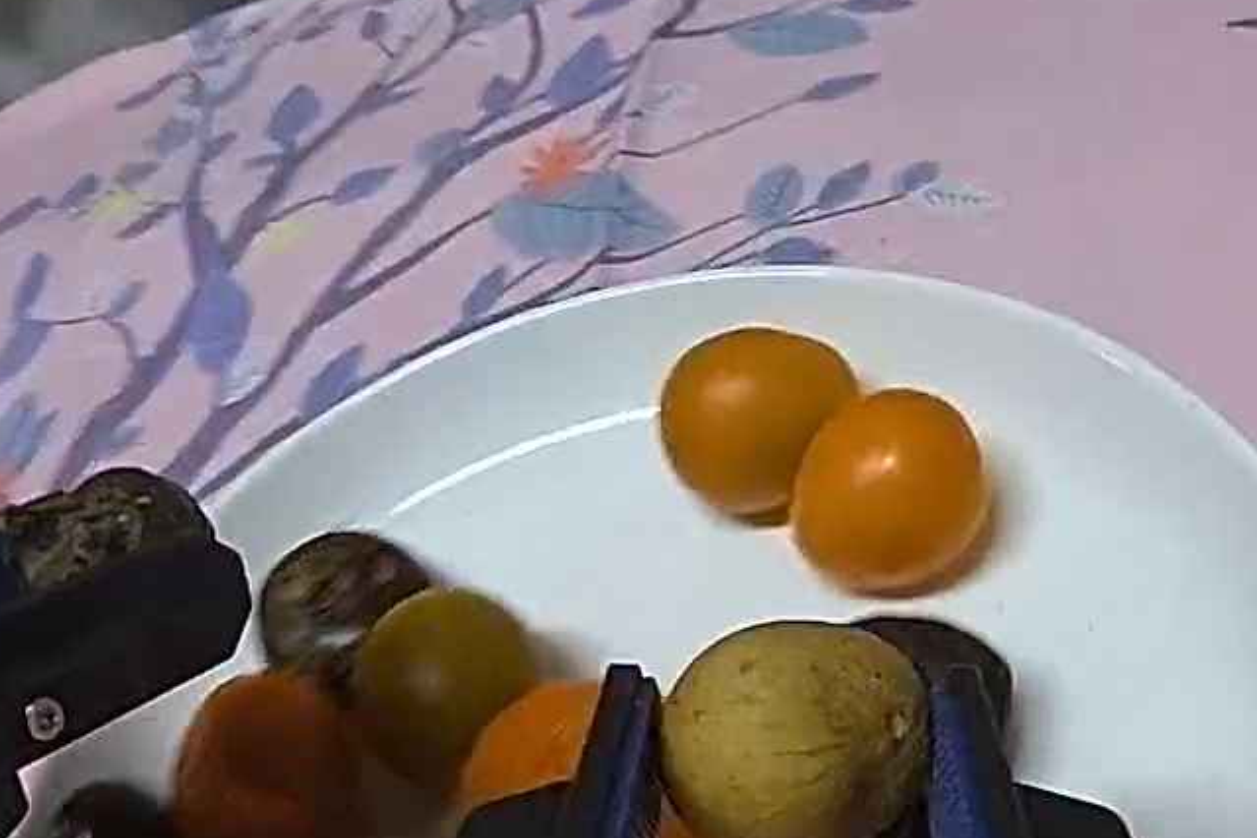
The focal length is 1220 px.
> If the two were slid sideways, each keeping its distance from the camera, until they overlapped in the picture, which of the yellow-green fruit at column 791, row 748 or the orange fruit at column 748, row 394 would be partly hidden?
The orange fruit.
> If the yellow-green fruit at column 791, row 748 were picked up and set down right beside the orange fruit at column 748, row 394, would it have moved mostly toward the camera or away from the camera?
Away from the camera.
> Suppose the gripper picks items starting from the bottom of the frame and working up. Which of the yellow-green fruit at column 791, row 748 or the orange fruit at column 748, row 394 does it pick second?
The orange fruit.
> Is the white plate at column 1197, row 659 farther from the left or right edge of the photo?
Left.
